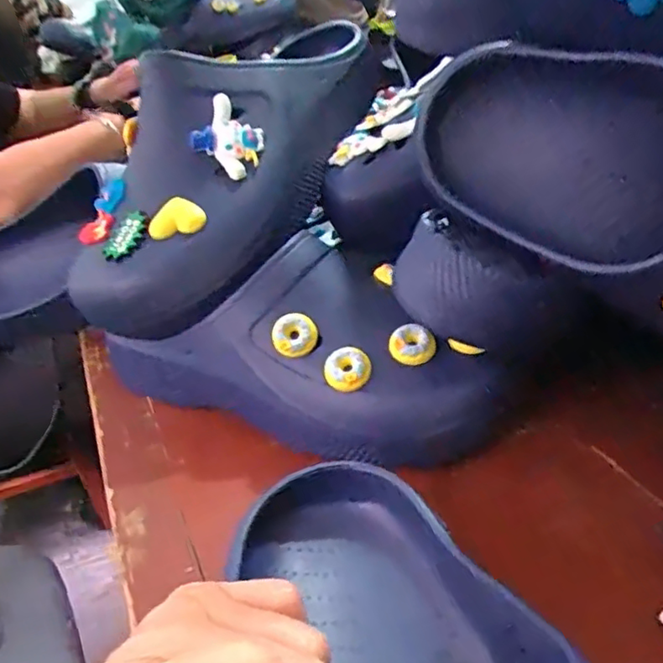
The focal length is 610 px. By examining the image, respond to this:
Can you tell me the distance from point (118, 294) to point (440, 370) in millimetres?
189

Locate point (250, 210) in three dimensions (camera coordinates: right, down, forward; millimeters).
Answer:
(-49, -73, 366)

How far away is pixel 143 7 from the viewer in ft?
4.590

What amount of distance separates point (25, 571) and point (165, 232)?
644mm

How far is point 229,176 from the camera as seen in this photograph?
37.2 centimetres

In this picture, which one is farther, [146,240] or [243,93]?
[243,93]

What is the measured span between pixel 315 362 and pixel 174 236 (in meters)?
0.111

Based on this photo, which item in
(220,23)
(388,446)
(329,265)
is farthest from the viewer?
(220,23)

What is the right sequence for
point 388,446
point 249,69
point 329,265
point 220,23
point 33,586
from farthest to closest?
point 220,23 → point 33,586 → point 249,69 → point 329,265 → point 388,446

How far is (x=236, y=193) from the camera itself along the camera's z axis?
1.212ft

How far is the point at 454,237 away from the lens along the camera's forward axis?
0.311 metres

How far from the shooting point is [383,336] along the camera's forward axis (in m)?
0.335

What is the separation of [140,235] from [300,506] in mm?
186

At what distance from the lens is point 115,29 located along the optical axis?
137.5cm

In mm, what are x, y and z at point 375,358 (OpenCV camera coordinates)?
(24, 15, 331)

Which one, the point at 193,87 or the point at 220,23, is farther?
the point at 220,23

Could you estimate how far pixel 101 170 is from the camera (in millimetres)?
471

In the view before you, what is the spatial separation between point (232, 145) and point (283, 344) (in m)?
0.135

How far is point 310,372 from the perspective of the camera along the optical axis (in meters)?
0.332

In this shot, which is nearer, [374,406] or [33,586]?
[374,406]

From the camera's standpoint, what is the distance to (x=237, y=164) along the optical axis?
0.374m

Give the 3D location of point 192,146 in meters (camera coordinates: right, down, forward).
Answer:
(-0.086, -0.115, 0.377)

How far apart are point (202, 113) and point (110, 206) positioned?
0.082 meters
